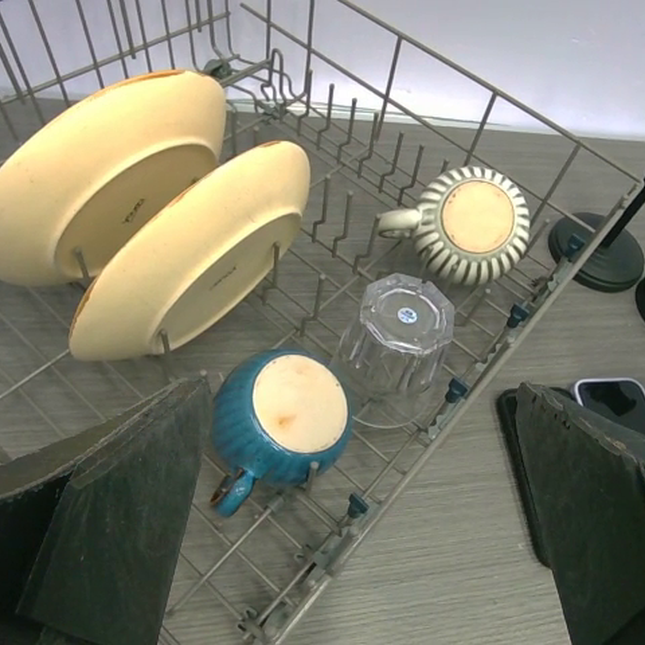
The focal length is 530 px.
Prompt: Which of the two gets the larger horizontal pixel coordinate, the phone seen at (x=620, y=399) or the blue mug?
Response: the phone

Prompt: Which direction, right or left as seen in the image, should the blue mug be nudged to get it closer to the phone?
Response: right

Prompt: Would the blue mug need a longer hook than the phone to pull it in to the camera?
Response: no

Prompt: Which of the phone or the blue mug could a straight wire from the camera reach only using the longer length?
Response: the phone

